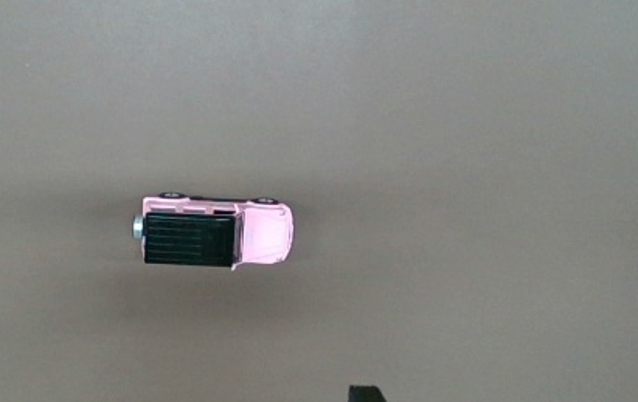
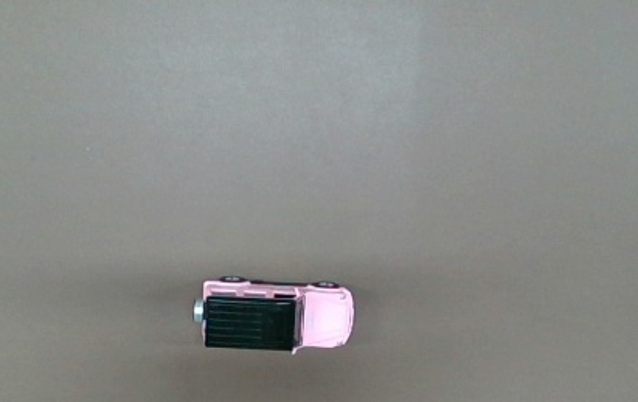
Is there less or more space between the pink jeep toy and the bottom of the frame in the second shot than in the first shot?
less
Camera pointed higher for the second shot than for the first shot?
yes
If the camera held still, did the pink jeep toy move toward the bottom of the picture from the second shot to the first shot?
no
